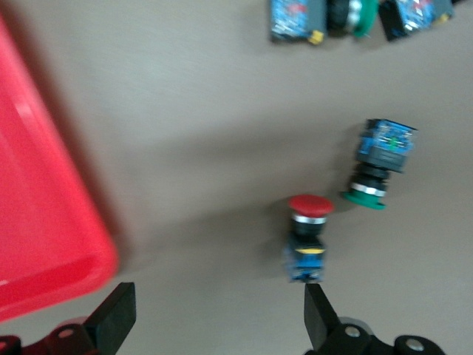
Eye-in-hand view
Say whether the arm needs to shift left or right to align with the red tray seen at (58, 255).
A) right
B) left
B
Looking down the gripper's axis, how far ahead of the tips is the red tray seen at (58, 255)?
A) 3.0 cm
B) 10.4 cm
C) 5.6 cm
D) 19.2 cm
B
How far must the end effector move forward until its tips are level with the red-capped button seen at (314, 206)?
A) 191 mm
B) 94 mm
B
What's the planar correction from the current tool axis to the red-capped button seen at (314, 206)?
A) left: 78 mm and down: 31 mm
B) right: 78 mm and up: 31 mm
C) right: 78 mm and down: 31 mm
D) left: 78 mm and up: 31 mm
B
